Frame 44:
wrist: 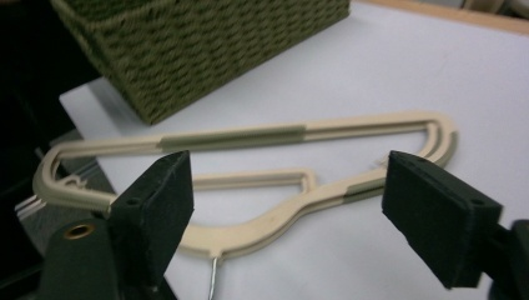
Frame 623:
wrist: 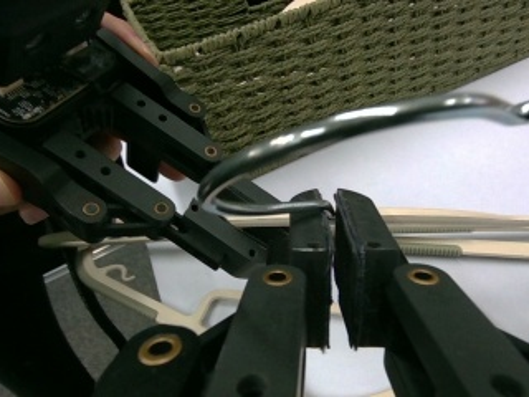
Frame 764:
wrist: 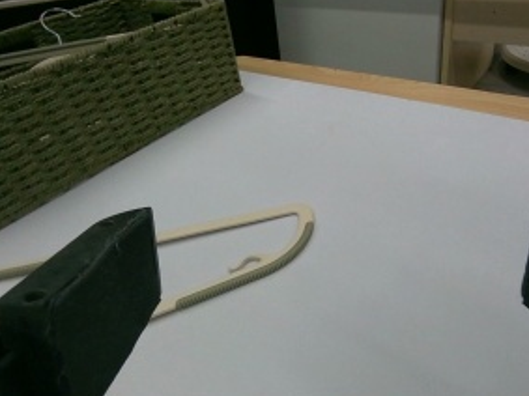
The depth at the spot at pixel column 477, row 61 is one hundred sixty-five centimetres.
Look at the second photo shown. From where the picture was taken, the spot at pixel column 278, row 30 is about twenty-six centimetres away.
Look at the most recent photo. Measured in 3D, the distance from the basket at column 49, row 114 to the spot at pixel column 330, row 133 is twenty-eight centimetres.
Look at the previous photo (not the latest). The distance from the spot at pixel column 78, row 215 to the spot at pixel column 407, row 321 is ten centimetres.
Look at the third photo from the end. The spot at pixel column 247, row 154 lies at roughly twenty-seven centimetres from the camera.
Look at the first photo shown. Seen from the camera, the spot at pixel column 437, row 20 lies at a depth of forty-one centimetres.
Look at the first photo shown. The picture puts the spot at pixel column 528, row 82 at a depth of twenty-nine centimetres.
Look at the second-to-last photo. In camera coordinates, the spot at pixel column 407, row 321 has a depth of six centimetres.
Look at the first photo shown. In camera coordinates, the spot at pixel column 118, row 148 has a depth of thirty centimetres.
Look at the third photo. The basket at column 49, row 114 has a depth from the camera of forty-one centimetres.
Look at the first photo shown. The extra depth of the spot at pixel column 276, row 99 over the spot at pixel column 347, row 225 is twelve centimetres.
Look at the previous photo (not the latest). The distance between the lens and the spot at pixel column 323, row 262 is eight centimetres.
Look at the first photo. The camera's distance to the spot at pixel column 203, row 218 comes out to twenty-three centimetres.
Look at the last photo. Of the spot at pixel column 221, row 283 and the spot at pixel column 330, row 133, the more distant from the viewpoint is the spot at pixel column 330, row 133.
